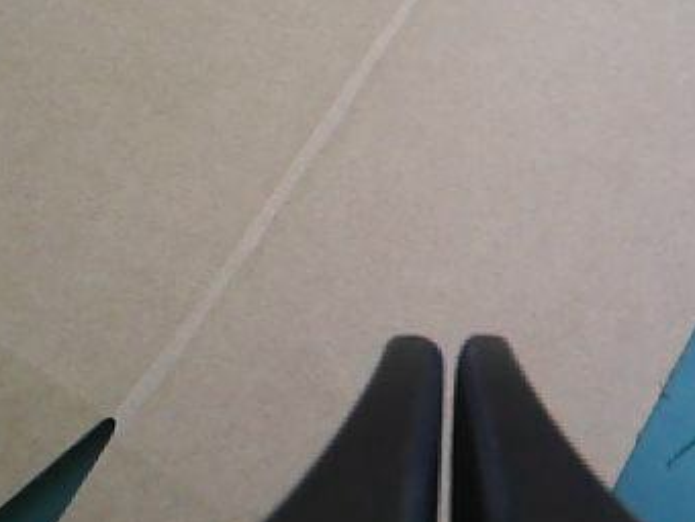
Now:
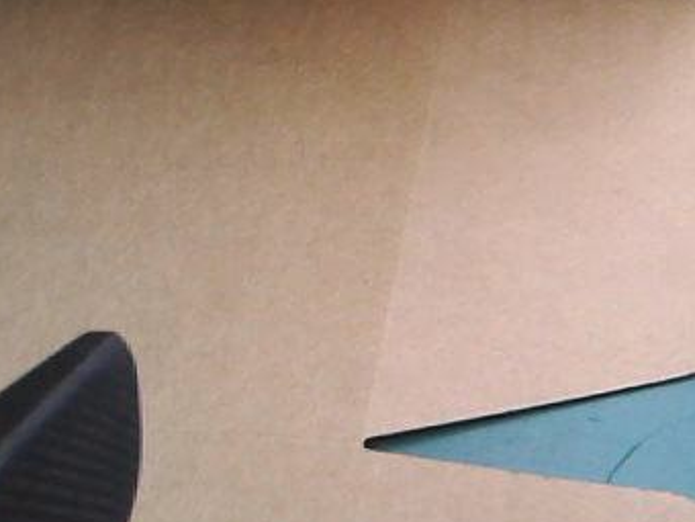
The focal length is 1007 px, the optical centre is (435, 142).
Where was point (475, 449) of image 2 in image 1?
hidden
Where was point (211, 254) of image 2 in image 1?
[239, 121]
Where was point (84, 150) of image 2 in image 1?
out of view
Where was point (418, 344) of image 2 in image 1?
[470, 278]
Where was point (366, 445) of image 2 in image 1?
hidden
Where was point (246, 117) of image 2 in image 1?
out of view
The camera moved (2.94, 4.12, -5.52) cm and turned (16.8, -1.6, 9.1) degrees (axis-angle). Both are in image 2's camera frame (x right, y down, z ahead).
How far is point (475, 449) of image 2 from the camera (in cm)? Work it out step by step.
Match in image 1: hidden, so can't triangulate
Depth by eye ~ 25.3 cm
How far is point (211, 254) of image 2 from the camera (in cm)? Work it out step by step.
Match in image 1: (239, 121)
Lens distortion: small
Corrected for the turn = (239, 121) rotated by (-16.8, 1.6, -9.1) degrees = (284, 452)
Shift in y = 452 - 254 = 198 px
Pixels from centre = 452 - 142 = 310 px
Depth = (focal length * move down - pixels from centre * move ahead) / shift = (1007 * 4.12 - 310 * (-5.52)) / 198 = (4148.84 - (-1711.2)) / 198 = 5860.04 / 198 = 29.6 cm
